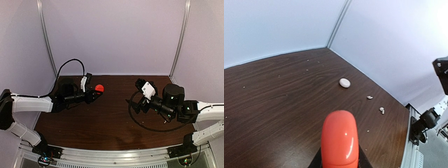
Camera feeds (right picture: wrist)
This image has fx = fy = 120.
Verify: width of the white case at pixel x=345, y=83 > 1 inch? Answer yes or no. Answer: yes
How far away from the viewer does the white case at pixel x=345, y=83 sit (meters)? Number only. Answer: 0.526
